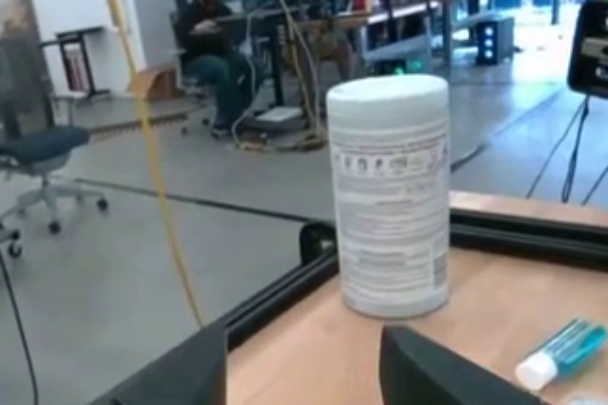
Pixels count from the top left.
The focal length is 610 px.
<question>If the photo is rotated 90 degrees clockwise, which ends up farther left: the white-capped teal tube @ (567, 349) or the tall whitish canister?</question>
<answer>the white-capped teal tube</answer>
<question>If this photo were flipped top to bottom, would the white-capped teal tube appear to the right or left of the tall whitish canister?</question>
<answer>right</answer>
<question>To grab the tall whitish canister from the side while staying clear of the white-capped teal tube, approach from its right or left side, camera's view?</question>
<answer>left</answer>
